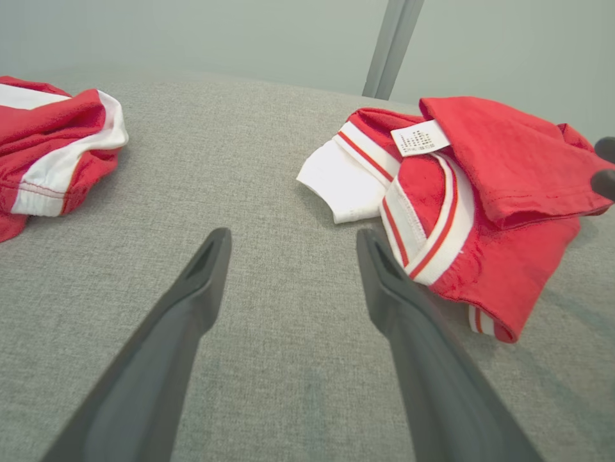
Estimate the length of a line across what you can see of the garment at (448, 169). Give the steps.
Physical span ≈ 15.0 cm
Opposite edges: (370, 108), (560, 258)
Apparent span = √((560 − 370)² + (258 − 108)²) = 242 px
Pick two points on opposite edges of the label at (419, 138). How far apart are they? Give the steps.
Physical span ≈ 3.2 cm
Opposite edges: (396, 145), (443, 132)
Apparent span = √((443 − 396)² + (145 − 132)²) = 49 px
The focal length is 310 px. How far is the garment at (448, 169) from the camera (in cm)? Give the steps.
Distance from the camera = focal length × physical span ÷ apparent span = 310 × 15.0 ÷ 242 = 19.2 cm
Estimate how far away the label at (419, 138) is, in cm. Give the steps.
Distance from the camera = focal length × physical span ÷ apparent span = 310 × 3.2 ÷ 49 = 20.2 cm
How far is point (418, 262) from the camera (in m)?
0.18
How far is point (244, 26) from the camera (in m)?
0.65
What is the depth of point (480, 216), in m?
0.18
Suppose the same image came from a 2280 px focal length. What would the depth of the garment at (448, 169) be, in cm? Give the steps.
Distance from the camera = focal length × physical span ÷ apparent span = 2280 × 15.0 ÷ 242 = 141.3 cm
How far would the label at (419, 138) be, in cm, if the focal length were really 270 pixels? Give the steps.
Distance from the camera = focal length × physical span ÷ apparent span = 270 × 3.2 ÷ 49 = 17.6 cm
